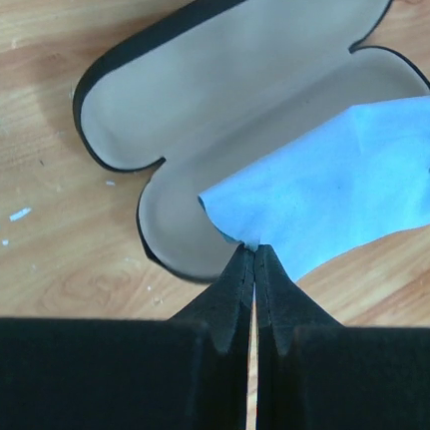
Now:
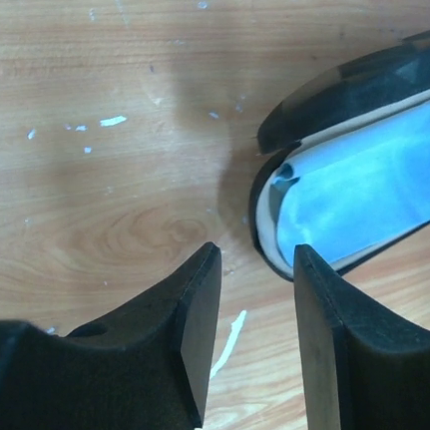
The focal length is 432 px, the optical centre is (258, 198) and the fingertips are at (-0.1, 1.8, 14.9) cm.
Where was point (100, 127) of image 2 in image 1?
[11, 222]
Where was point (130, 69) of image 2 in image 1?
[22, 168]
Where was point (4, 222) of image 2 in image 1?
out of view
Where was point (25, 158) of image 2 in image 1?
out of view
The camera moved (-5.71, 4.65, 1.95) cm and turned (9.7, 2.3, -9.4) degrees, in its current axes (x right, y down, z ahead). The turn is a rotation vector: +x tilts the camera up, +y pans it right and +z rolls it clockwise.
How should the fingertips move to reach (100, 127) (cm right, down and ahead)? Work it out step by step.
Same point in image 1: (11, 222)
Lens distortion: small
Corrected for the turn = (11, 222) rotated by (-9.7, -2.3, 9.4) degrees = (-24, 254)
Disparity in y = 254 - 127 = 127 px
Pixels from centre = 254 - 198 = 56 px
Depth = (focal length * move down - pixels from centre * move ahead) / disparity = (432 * 4.65 - 56 * 1.95) / 127 = (2008.8 - 109.2) / 127 = 1899.6 / 127 = 15.0 cm
Right of the camera = (x - centre x) * depth / focal length = (100 - 258) * 15.0 / 432 = -5.5 cm
Down from the camera = (y - centre y) * depth / focal length = (127 - 198) * 15.0 / 432 = -2.5 cm
Offset = (right, down, depth) - fingertips = (-5.5, -2.5, 15.0) - (-0.1, 1.8, 14.9) = (-5.4, -4.3, 0.1) cm
Would the fingertips close on that exact spot? no
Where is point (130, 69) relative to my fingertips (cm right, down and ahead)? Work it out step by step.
Same point in image 1: (22, 168)
Lens distortion: small
Corrected for the turn = (22, 168) rotated by (-9.7, -2.3, 9.4) degrees = (3, 201)
Disparity in y = 201 - 69 = 132 px
Pixels from centre = 201 - 198 = 3 px
Depth = (focal length * move down - pixels from centre * move ahead) / disparity = (432 * 4.65 - 3 * 1.95) / 132 = (2008.8 - 5.85) / 132 = 2002.95 / 132 = 15.2 cm
Right of the camera = (x - centre x) * depth / focal length = (130 - 258) * 15.2 / 432 = -4.5 cm
Down from the camera = (y - centre y) * depth / focal length = (69 - 198) * 15.2 / 432 = -4.5 cm
Offset = (right, down, depth) - fingertips = (-4.5, -4.5, 15.2) - (-0.1, 1.8, 14.9) = (-4.4, -6.3, 0.3) cm
Would the fingertips close on that exact spot? no
